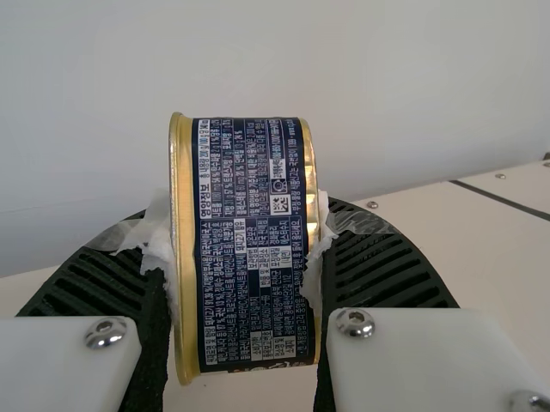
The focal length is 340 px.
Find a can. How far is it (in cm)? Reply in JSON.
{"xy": [243, 175], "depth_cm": 10.0}
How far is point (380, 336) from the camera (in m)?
0.065
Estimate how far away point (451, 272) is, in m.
0.291
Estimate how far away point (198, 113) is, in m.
0.328
